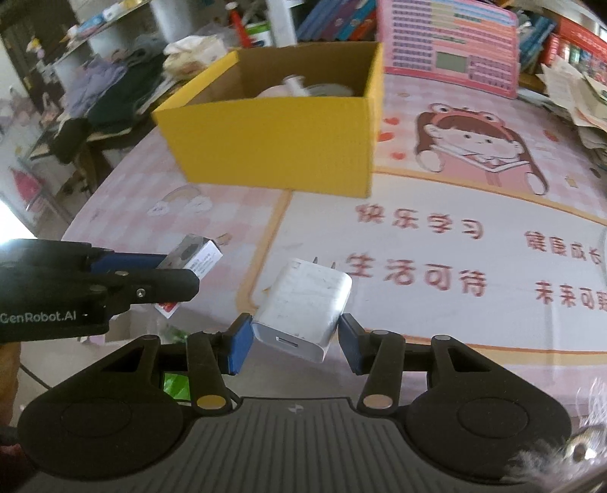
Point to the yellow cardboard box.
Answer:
(273,148)

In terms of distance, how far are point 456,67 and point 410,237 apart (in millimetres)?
466

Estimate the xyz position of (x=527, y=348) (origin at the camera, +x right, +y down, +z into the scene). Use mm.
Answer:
(207, 85, 175)

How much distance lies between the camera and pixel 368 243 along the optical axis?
265mm

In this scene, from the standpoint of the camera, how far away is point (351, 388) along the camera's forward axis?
196 mm

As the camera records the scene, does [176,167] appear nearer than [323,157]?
No

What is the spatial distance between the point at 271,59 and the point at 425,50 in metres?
0.34

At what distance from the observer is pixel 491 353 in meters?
0.18

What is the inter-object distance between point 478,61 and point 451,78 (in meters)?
0.08

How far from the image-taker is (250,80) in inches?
16.41

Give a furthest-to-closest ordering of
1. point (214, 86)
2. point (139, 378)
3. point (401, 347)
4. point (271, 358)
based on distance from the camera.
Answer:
point (214, 86), point (271, 358), point (401, 347), point (139, 378)

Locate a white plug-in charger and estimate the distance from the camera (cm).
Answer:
(302, 303), 14.1 cm

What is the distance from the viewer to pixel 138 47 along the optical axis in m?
0.51

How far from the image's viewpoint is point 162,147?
0.45m

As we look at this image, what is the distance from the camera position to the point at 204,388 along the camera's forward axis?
6.3cm

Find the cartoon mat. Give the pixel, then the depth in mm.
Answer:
(474,228), 253 mm

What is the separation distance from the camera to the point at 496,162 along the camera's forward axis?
304 millimetres

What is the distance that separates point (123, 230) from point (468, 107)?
597 mm

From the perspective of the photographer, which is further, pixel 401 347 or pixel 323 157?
pixel 323 157

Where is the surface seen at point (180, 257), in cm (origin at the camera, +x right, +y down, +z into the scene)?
(-7.2, 0.3, 17.2)

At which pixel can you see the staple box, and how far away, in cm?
(199, 256), 17.0 cm
